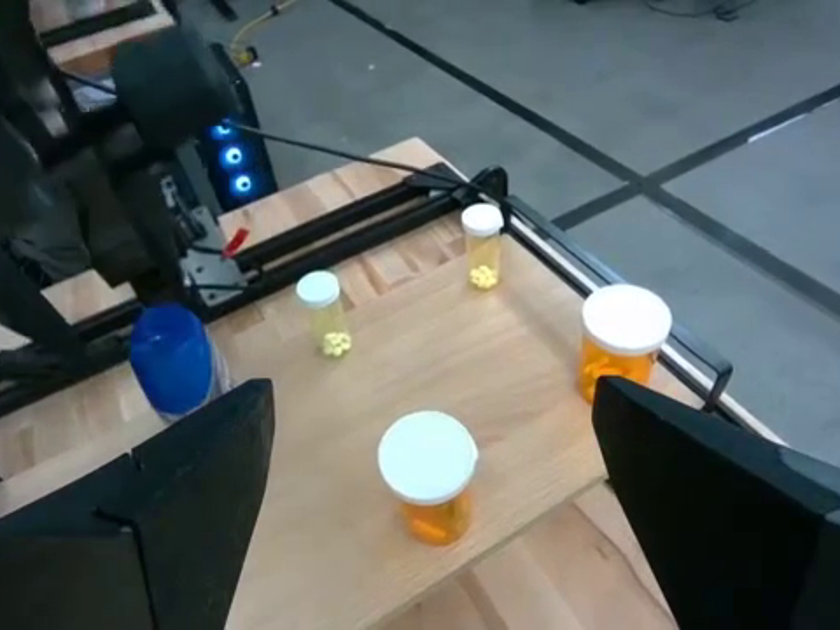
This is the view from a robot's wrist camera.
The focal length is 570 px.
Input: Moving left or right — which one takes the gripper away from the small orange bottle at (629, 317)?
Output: left
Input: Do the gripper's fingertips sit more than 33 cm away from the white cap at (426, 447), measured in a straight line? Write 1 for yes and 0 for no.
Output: 0
